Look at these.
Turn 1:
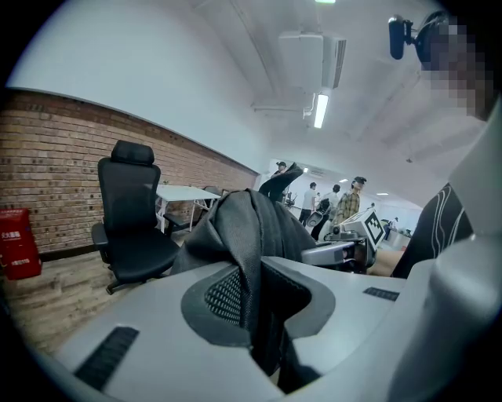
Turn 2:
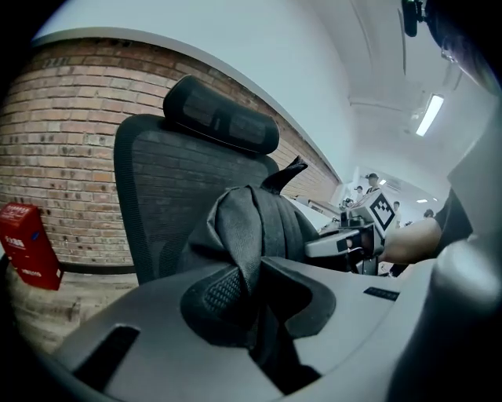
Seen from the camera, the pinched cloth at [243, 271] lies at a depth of 0.1 meters.
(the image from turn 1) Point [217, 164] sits 2.1 meters from the camera.
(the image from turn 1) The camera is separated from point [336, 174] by 3.1 meters.
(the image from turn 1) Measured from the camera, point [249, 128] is 2.5 meters away.
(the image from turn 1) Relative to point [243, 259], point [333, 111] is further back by 2.0 meters.
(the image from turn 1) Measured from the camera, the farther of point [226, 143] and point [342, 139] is point [342, 139].
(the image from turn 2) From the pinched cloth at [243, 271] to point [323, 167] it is 2.2 meters.
